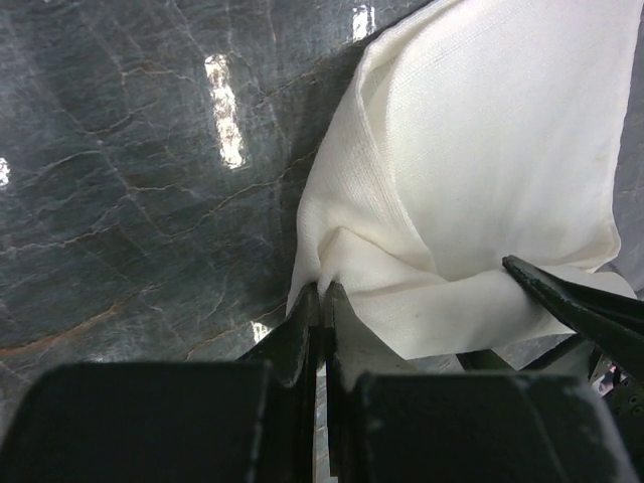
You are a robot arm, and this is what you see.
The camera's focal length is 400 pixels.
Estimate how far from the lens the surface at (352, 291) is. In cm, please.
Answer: Its depth is about 15.1 centimeters.
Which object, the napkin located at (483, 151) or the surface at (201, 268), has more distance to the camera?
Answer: The napkin located at (483, 151), I'd say.
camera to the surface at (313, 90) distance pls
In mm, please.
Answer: 121 millimeters from the camera.
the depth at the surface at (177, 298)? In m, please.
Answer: Approximately 0.128 meters.
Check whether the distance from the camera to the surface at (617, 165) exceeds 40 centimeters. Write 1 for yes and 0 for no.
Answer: 0
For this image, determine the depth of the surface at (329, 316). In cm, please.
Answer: 10.9 centimeters.
